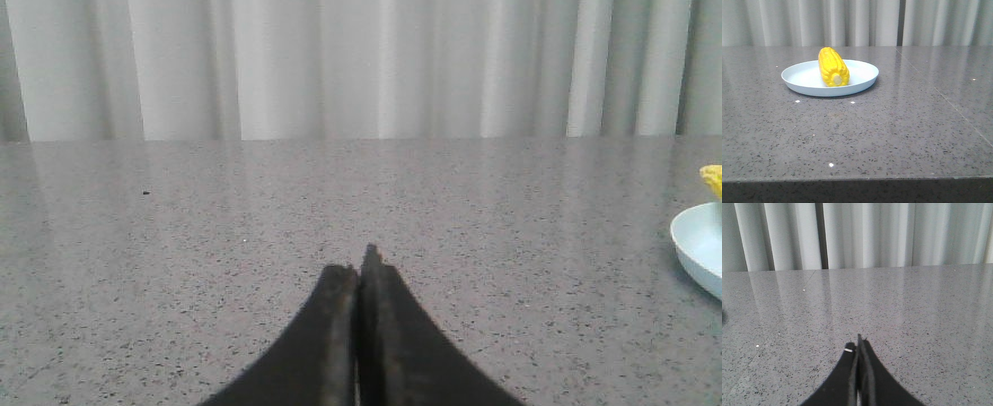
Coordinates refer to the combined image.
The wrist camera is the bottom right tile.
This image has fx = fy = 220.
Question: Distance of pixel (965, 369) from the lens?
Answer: Roughly 25.0 centimetres

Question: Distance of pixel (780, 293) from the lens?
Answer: Roughly 50.3 centimetres

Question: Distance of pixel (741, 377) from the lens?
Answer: Roughly 24.8 centimetres

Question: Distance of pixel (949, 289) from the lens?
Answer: Roughly 49.4 centimetres

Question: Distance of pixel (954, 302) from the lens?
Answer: Roughly 42.5 centimetres

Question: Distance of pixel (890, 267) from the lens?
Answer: Roughly 71.0 centimetres

